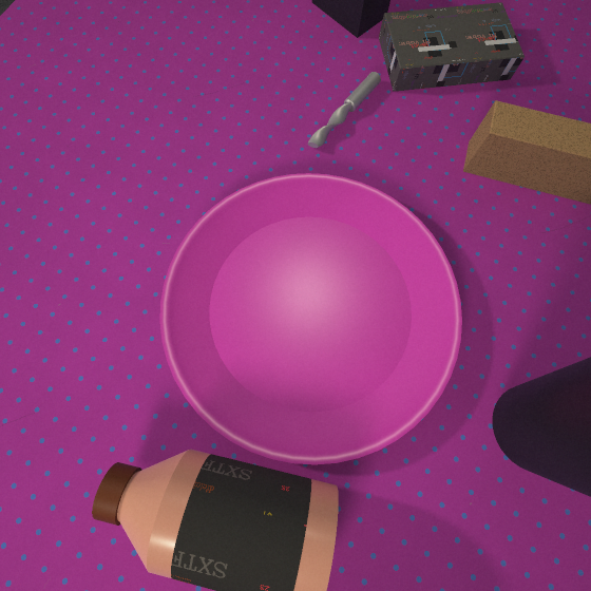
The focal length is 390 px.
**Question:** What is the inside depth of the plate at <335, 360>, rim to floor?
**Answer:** ~1.2 cm

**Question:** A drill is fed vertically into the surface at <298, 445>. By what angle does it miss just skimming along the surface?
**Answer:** ~65°

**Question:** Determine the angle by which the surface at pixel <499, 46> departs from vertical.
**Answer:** ~90°

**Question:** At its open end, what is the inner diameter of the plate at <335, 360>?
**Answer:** ~20.4 cm

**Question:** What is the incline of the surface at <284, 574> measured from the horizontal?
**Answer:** ~17°

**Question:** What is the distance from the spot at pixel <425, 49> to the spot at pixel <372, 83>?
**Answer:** ~5.3 cm

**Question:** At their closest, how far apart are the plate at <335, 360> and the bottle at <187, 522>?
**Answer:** ~0.7 cm

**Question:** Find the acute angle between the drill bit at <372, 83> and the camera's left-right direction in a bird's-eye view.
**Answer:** ~52°

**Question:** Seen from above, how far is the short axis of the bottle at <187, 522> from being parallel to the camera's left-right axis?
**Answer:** ~80°

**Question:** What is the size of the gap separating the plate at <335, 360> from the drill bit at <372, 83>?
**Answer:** ~3.3 cm

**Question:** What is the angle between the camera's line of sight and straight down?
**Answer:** ~18°

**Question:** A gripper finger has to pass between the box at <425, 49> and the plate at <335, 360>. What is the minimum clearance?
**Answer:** ~11.2 cm

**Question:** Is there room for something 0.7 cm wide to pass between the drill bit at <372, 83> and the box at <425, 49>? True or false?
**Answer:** true

